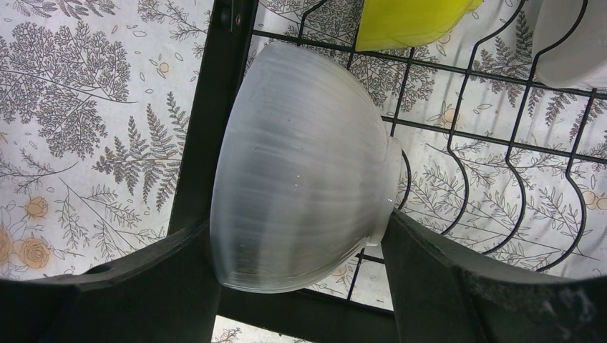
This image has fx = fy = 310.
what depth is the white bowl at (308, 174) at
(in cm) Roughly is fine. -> 10 cm
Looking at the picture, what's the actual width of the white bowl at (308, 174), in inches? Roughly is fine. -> 3 in
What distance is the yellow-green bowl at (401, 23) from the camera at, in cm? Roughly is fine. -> 13 cm
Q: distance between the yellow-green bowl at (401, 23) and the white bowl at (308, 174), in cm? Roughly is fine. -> 8 cm
